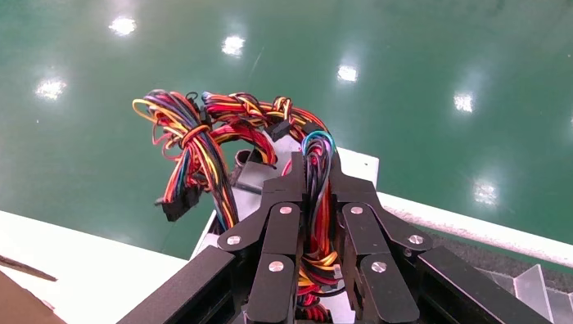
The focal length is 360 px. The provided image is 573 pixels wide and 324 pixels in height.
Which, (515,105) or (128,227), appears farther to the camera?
(515,105)

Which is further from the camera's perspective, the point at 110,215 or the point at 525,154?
the point at 525,154

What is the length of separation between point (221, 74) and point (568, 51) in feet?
7.86

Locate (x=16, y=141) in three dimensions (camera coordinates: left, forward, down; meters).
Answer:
(1.122, 1.489, -0.084)

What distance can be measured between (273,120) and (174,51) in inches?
72.09

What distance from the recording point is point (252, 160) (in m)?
0.36

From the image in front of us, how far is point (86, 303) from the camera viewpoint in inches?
22.09

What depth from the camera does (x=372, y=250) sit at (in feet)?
0.32

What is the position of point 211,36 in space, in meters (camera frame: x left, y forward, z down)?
(0.436, 2.083, -0.735)

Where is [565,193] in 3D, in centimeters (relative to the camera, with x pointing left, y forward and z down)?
(-130.2, 163.1, 14.7)

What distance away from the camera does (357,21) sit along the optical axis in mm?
2380

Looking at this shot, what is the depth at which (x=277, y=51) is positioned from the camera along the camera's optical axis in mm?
2070

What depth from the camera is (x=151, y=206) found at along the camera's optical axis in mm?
1367

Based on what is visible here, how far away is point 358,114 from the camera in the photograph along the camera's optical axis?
5.988ft

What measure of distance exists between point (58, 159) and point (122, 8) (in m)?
1.17

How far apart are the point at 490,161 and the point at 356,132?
670 mm

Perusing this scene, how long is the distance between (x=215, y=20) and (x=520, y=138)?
6.089 ft

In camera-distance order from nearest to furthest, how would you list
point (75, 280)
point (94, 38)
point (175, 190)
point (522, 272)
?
1. point (175, 190)
2. point (522, 272)
3. point (75, 280)
4. point (94, 38)

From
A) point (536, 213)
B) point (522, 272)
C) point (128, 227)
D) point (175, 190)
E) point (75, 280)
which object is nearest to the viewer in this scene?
point (175, 190)

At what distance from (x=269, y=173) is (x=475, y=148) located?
5.603 feet

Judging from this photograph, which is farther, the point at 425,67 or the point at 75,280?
the point at 425,67

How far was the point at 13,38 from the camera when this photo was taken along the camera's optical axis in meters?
1.89

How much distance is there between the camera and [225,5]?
7.579 feet
